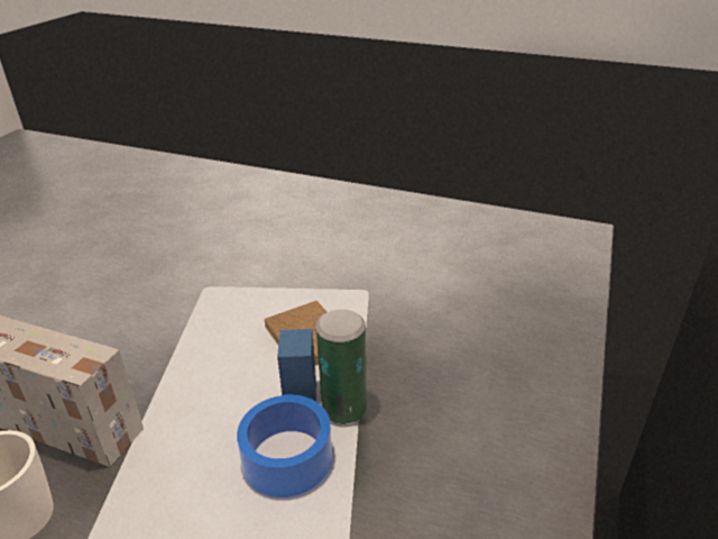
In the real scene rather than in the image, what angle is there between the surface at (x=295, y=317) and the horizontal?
0 deg
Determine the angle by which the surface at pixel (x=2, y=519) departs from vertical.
5 deg
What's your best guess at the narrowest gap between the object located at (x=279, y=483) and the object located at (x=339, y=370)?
1.7 centimeters
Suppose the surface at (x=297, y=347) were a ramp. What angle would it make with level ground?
0 deg
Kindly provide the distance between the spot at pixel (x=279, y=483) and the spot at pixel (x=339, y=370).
12.8 centimeters
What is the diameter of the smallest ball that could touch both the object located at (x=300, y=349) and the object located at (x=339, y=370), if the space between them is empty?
0.7 centimeters
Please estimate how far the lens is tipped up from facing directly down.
56 deg
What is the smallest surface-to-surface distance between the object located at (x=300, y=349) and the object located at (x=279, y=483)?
1.5 centimeters
